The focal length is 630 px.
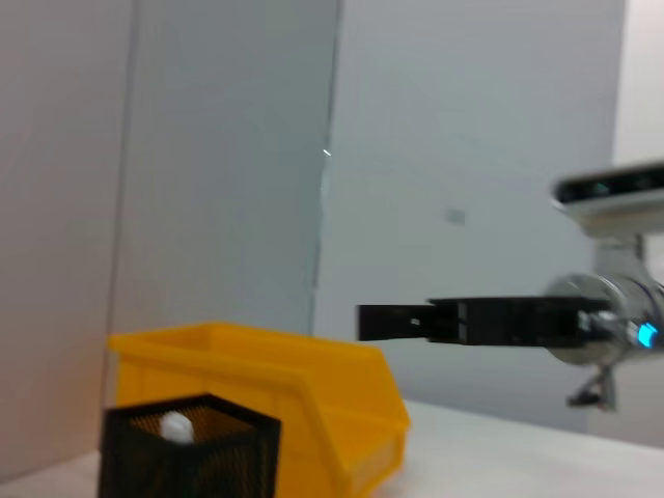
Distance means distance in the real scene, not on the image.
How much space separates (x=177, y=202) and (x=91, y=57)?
169 mm

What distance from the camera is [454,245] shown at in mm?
913

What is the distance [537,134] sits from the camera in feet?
2.91

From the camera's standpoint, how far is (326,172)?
952 mm

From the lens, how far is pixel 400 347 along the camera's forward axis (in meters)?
0.93

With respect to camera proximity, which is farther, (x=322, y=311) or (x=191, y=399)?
(x=322, y=311)

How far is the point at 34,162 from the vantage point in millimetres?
508

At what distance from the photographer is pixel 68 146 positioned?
53.6 centimetres

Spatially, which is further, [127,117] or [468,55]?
[468,55]

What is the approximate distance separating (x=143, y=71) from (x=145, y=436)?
1.306 feet

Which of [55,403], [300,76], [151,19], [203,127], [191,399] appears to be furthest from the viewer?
[300,76]

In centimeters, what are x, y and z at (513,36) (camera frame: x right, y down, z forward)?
(26.4, -30.2, 89.4)

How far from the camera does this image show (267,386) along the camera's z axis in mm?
450

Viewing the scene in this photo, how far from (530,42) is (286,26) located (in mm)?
341

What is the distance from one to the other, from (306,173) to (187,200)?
26.3cm

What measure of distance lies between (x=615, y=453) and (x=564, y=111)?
1.487 feet

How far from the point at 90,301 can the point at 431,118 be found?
1.828 feet

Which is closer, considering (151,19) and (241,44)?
(151,19)

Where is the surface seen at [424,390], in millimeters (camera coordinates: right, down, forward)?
(145, 202, 923)

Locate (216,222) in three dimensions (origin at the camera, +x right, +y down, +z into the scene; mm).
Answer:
(-125, -34, 725)

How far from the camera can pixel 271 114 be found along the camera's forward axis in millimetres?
811

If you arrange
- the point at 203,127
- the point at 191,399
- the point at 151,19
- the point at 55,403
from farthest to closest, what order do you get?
the point at 203,127
the point at 151,19
the point at 55,403
the point at 191,399

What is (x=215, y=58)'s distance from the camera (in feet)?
2.30
